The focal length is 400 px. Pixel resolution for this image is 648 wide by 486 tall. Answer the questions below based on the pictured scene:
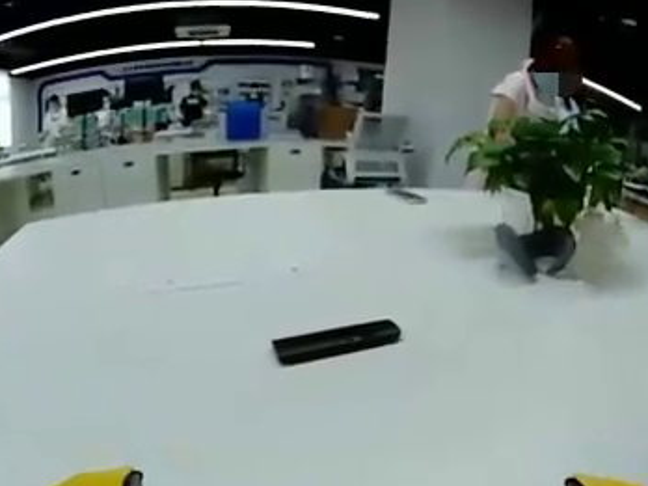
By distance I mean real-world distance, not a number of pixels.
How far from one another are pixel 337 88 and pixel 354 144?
2.694m

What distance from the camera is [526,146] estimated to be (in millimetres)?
688

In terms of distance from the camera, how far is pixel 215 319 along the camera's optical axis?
0.483 meters

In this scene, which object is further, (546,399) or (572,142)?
(572,142)

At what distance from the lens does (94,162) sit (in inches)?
86.96

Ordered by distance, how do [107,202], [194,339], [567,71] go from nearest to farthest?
[194,339]
[567,71]
[107,202]

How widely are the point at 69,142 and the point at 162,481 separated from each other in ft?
16.753

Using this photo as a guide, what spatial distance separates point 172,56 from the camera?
15.058ft

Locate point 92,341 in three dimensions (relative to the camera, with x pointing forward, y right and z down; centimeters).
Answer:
(41.7, -29.0, 11.4)

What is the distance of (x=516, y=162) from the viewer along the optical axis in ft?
2.288

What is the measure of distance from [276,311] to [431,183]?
249.0cm

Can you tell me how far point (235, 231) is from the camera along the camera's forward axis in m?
0.811

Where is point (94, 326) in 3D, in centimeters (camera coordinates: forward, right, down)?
(44.8, -30.6, 10.2)

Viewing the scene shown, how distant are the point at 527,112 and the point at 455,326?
118.1 centimetres

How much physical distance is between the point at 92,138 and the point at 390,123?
361.4 centimetres

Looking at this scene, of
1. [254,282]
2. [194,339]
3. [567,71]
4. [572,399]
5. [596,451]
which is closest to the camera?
[596,451]

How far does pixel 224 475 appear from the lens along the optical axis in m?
0.262

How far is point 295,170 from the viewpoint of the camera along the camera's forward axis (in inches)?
107.16

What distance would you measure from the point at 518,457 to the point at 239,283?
0.441 meters

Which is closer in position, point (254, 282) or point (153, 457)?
point (153, 457)

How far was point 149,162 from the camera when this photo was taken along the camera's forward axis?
234.4 centimetres

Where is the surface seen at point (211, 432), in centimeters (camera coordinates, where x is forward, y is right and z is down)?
(30.4, -10.1, 16.1)

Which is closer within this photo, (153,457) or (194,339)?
(153,457)
